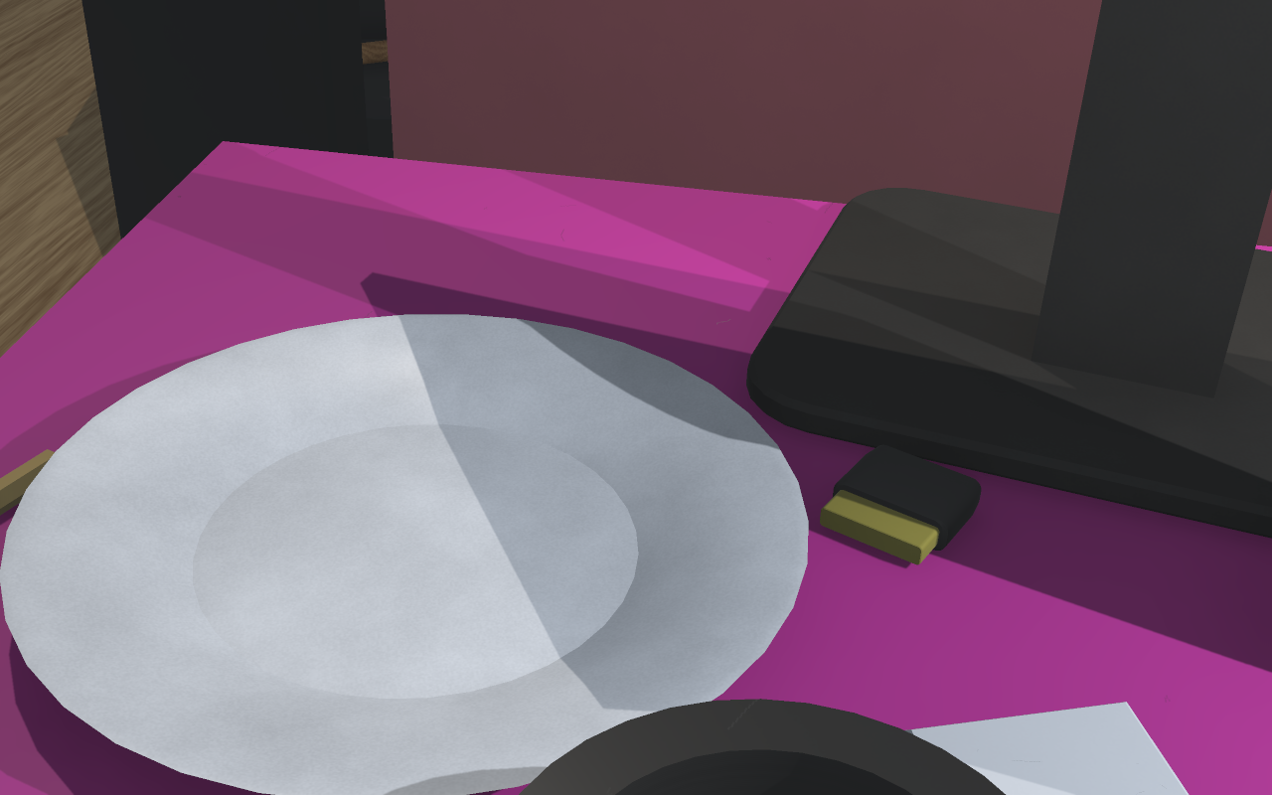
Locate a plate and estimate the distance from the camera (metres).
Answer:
(401,555), 0.397 metres

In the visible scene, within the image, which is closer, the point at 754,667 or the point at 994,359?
the point at 754,667

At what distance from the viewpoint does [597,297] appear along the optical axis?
526mm

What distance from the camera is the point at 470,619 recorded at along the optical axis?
0.376m

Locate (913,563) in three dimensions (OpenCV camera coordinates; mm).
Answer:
(74, 44, 407)

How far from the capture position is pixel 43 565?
371 millimetres

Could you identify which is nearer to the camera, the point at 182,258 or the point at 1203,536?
the point at 1203,536

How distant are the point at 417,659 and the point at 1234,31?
270 mm

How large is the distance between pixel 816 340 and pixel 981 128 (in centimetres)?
39.2

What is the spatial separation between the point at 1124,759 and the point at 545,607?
0.141 metres

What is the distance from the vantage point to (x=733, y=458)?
0.421m

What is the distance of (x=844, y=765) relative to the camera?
0.280 meters

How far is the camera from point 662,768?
27.7 cm

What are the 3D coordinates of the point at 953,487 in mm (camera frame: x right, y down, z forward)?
(87, 25, 420)

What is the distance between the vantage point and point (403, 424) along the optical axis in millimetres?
448

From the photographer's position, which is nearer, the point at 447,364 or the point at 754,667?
the point at 754,667

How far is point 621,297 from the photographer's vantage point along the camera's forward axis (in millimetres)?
526

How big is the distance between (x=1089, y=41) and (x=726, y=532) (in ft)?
1.657
